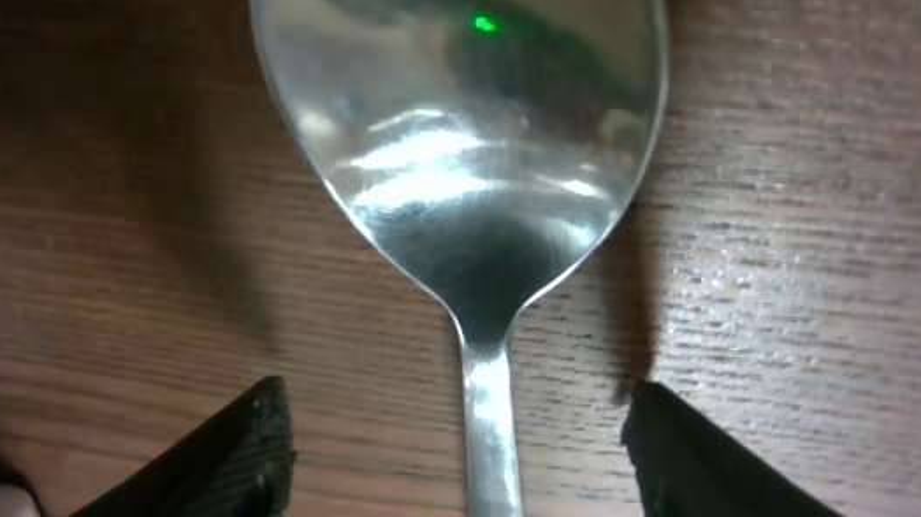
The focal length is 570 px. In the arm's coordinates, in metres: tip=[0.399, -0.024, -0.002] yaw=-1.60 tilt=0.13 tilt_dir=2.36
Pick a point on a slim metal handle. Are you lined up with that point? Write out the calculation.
Slim metal handle: pixel (491, 440)
Going straight down, the gripper lands at: (459, 380)
Offset right in the image ≈ 0.006 m
Offset up in the image ≈ -0.016 m
Image right, in the arm's axes = (cos(yaw), sin(yaw)) = (cos(-1.60), sin(-1.60)) = (-0.029, -1.000)
Image up, in the arm's axes = (-sin(yaw), cos(yaw)) = (1.000, -0.029)
Move = offset right × image right + offset up × image up = 0.006 × (-0.029, -1.000) + (-0.016) × (1.000, -0.029) = (-0.016, -0.006) m
New position = tip + move = (0.399, -0.024) + (-0.016, -0.006) = (0.383, -0.030) m
Length of the move = √((-0.016)² + (-0.006)²) = 0.017 m
Lined up (within 0.02 m)? 0.017 < 0.02, so yes
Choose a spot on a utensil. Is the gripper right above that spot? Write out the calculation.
Utensil: pixel (459, 14)
Going straight down, the gripper lands at: (459, 380)
Offset right in the image ≈ 0.000 m
Offset up in the image ≈ 0.063 m
Image right, in the arm's axes = (cos(yaw), sin(yaw)) = (cos(-1.60), sin(-1.60)) = (-0.029, -1.000)
Image up, in the arm's axes = (-sin(yaw), cos(yaw)) = (1.000, -0.029)
Move = offset right × image right + offset up × image up = 0.000 × (-0.029, -1.000) + 0.063 × (1.000, -0.029) = (0.063, -0.002) m
New position = tip + move = (0.399, -0.024) + (0.063, -0.002) = (0.462, -0.026) m
Length of the move = √(0.063² + (-0.002)²) = 0.063 m
Lined up (within 0.02 m)? 0.063 ≥ 0.02, so no
